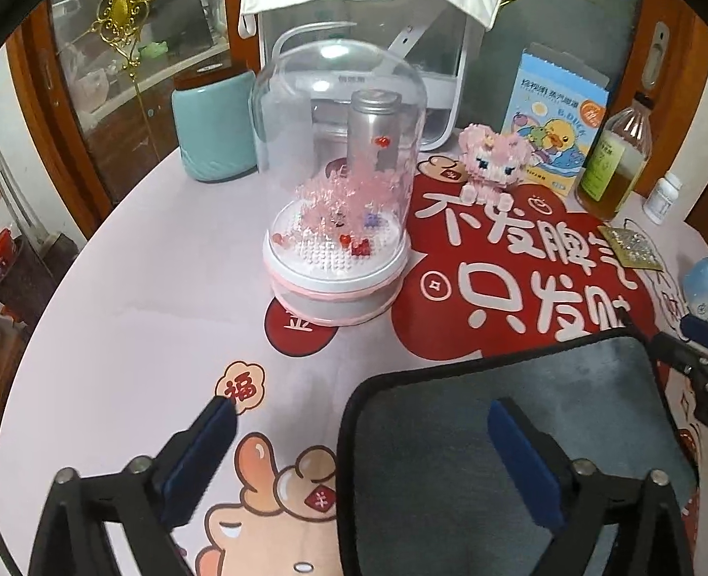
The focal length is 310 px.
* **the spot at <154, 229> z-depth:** 11.4 in.
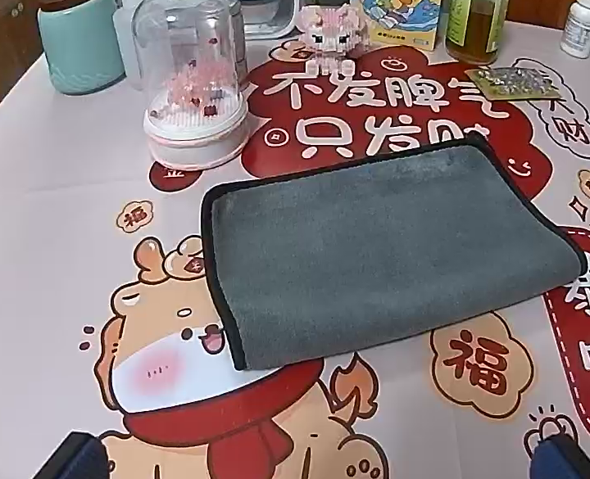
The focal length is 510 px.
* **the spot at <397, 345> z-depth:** 14.2 in.
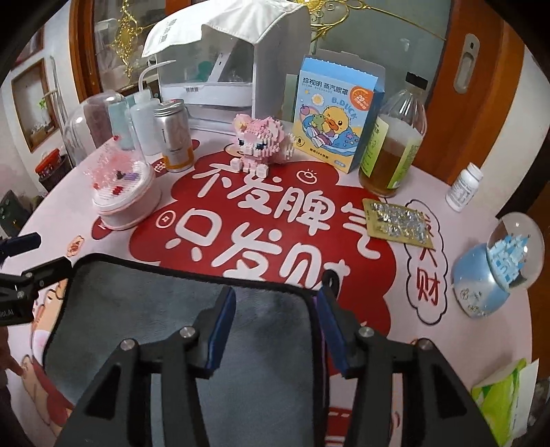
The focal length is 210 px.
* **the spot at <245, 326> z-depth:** 6.7 in.
